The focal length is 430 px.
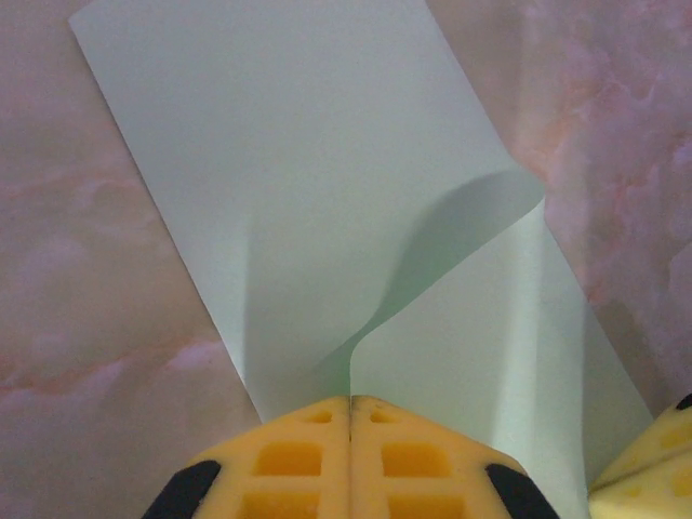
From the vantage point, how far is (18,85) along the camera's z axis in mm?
92

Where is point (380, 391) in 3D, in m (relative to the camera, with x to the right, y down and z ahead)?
(0.008, 0.032, 0.101)

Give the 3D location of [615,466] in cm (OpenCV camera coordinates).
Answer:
(7.2, 5.6, 11.3)

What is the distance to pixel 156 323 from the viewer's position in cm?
9.0

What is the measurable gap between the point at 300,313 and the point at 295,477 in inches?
1.71

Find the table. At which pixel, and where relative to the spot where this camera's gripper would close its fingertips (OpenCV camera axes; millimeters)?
(66, 325), offset (-58, -16, -10)

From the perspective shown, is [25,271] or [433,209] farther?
[433,209]

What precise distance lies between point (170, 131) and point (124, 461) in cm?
7.2

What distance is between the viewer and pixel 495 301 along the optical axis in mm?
116

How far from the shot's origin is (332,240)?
10.6 centimetres

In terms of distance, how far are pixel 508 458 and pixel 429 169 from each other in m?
0.078

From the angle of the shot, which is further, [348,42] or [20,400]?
[348,42]

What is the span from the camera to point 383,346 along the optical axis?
0.104 m

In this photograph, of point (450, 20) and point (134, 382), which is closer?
point (134, 382)

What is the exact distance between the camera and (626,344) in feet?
0.420

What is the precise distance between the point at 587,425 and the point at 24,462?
13.3cm

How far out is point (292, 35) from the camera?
4.56 inches

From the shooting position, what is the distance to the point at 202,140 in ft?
0.335
